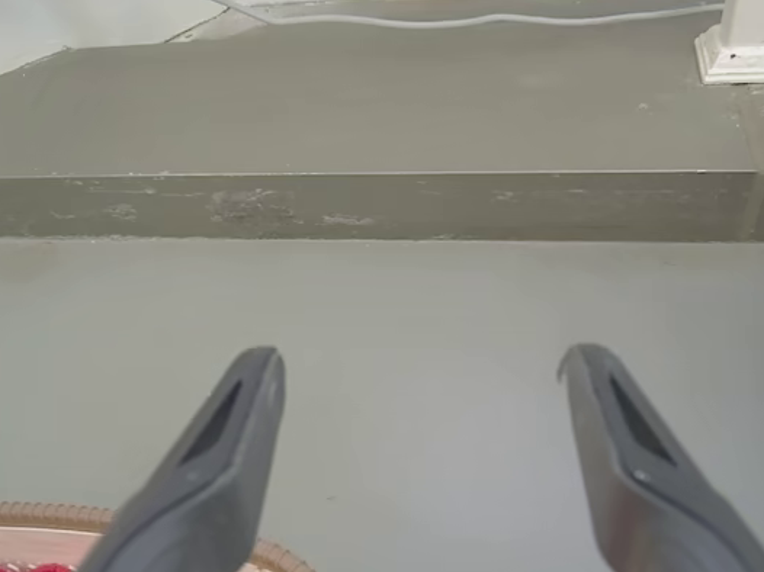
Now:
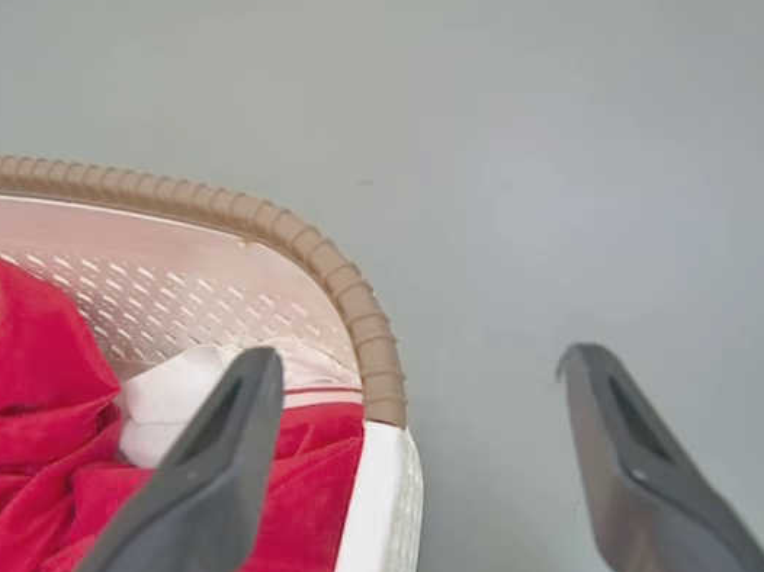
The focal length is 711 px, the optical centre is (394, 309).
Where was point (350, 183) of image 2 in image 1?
[321, 500]
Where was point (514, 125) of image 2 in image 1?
[440, 458]
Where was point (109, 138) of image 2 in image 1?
[131, 459]
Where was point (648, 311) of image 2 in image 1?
out of view
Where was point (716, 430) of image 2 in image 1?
out of view
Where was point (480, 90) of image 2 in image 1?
[415, 431]
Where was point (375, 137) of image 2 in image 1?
[339, 464]
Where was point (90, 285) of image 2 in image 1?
out of view
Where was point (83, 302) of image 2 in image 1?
out of view
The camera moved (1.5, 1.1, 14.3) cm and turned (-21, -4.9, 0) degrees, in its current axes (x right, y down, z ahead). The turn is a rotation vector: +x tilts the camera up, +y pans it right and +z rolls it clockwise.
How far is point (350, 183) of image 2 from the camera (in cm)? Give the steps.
Match in image 1: (321, 500)
Lens distortion: small
Without the rotation = (321, 500) rotated by (21, 4.9, 0) degrees = (384, 234)
Disparity in y = 234 - 183 = 51 px
Pixels from centre = 234 - 309 = -75 px
Depth = (focal length · move down - pixels from centre · move ahead) / disparity = (711 · 1.1 - (-75) · 14.3) / 51 = (782.1 - (-1072.5)) / 51 = 1854.6 / 51 = 36.4 cm
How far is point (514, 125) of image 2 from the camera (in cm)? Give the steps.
Match in image 1: (440, 458)
Lens distortion: small
Without the rotation = (440, 458) rotated by (21, 4.9, 0) degrees = (502, 194)
Disparity in y = 194 - 125 = 69 px
Pixels from centre = 194 - 309 = -115 px
Depth = (focal length · move down - pixels from centre · move ahead) / disparity = (711 · 1.1 - (-115) · 14.3) / 69 = (782.1 - (-1644.5)) / 69 = 2426.6 / 69 = 35.2 cm
